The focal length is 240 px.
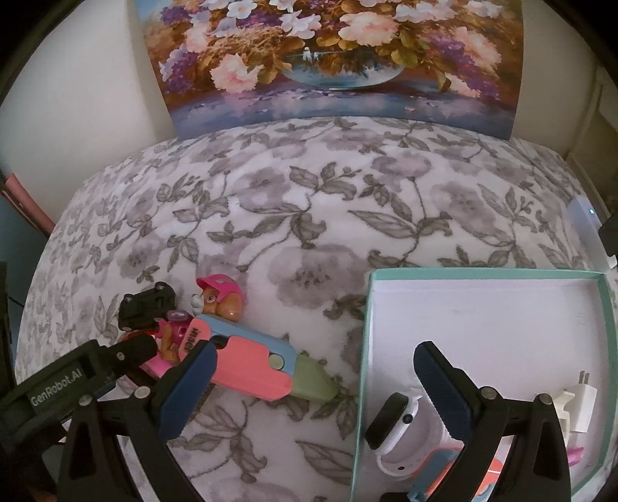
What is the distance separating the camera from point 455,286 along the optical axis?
0.156 metres

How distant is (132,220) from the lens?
26.7 cm

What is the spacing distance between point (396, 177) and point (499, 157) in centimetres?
18.8

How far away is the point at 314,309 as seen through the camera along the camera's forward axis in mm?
175

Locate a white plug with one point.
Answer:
(578, 404)

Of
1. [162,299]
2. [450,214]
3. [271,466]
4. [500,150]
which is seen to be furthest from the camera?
[500,150]

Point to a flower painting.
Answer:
(332, 58)

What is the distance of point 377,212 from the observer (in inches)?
8.14

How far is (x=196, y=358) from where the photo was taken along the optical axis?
0.084 metres

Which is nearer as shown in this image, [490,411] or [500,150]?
[490,411]

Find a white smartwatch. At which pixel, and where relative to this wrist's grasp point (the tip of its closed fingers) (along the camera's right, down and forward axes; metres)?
(402, 429), offset (0.046, 0.047, -0.030)

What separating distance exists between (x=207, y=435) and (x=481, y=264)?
26.6 cm

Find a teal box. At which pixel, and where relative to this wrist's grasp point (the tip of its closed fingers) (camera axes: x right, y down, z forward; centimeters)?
(367,348), offset (3.1, 0.9, 0.5)

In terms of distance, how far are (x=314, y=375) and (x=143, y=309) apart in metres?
0.157

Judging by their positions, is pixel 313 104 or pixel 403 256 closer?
pixel 403 256

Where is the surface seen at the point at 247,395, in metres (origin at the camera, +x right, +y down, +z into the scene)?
(-0.049, 0.090, 0.152)

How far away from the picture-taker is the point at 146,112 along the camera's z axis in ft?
1.129

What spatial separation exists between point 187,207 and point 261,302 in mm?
165

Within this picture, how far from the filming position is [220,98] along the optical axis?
0.287 metres

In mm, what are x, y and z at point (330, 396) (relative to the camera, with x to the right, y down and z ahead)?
(11, 82, 140)

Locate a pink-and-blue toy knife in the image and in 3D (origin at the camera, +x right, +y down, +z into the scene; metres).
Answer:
(255, 367), at (-0.034, 0.056, 0.129)

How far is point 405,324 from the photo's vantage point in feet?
0.516
